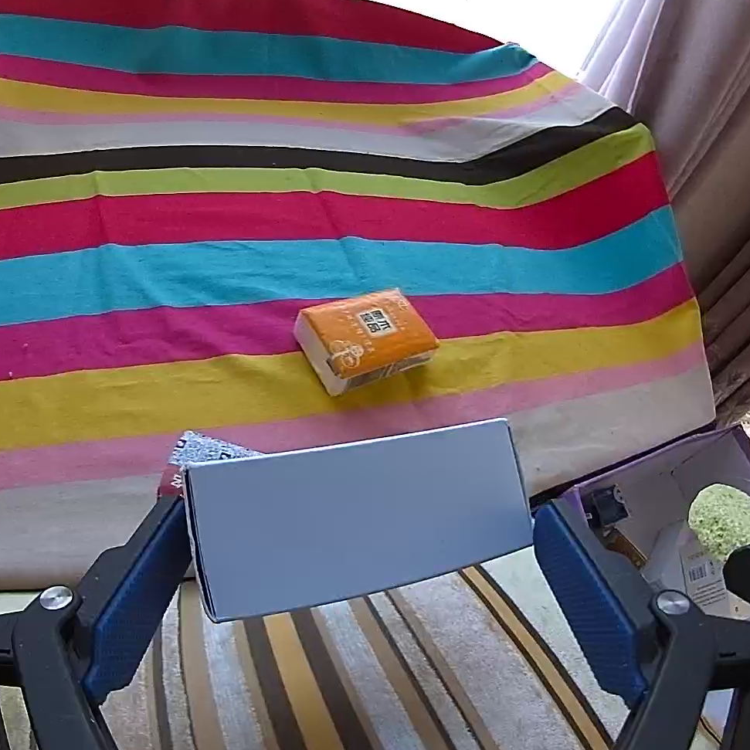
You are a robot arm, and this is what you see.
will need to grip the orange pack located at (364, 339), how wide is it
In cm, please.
5.3 cm

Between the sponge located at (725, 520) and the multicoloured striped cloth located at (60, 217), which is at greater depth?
the multicoloured striped cloth

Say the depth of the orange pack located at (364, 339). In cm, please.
27.2 cm

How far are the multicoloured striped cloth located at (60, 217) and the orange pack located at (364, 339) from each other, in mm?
256 mm

